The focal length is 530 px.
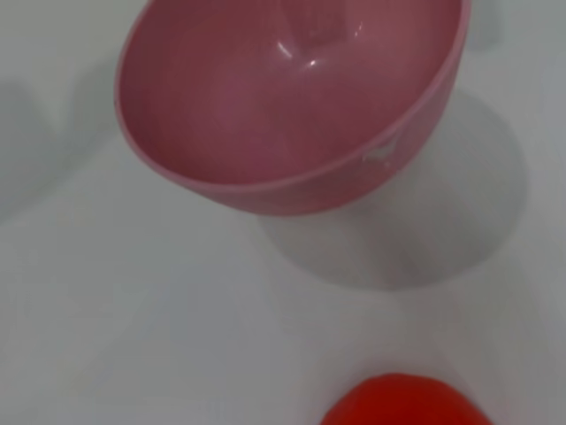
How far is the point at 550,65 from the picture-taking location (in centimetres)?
32.2

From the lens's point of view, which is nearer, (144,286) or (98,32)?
(144,286)

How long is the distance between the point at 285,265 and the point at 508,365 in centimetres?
11.5

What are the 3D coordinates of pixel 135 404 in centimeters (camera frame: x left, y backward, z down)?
(7.2, -25.5, 9.0)

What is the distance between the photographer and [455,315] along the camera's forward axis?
256mm

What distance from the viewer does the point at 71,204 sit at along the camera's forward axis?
1.043 ft

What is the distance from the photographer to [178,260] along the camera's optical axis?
0.951ft

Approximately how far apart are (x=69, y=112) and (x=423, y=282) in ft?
0.819

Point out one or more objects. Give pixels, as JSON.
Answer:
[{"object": "bowl", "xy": [292, 106]}]

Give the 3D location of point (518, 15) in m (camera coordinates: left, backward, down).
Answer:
(-0.147, -0.345, -0.127)

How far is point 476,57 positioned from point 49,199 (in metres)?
0.273

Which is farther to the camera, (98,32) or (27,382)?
(98,32)

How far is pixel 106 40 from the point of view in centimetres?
38.6

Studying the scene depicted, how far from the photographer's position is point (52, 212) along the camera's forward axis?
0.317 metres

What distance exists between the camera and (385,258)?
0.275 m

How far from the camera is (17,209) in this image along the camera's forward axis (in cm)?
32.1
